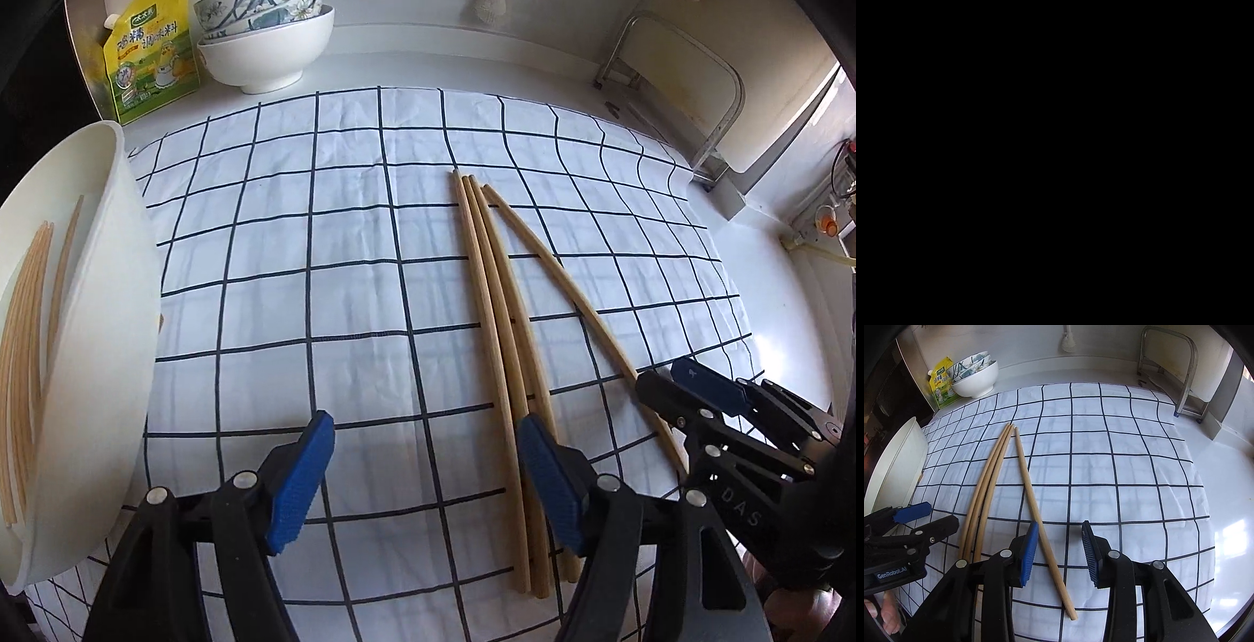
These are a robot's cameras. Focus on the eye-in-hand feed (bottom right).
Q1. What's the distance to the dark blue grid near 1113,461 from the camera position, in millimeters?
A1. Roughly 155 mm.

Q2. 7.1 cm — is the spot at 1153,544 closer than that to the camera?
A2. no

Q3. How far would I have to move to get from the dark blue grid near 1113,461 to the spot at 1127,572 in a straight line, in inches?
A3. Approximately 4.8 in.

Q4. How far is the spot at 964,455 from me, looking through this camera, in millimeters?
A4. I'd say 190 mm.

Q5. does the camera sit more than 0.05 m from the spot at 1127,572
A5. yes

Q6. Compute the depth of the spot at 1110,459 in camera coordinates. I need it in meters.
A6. Roughly 0.157 m.

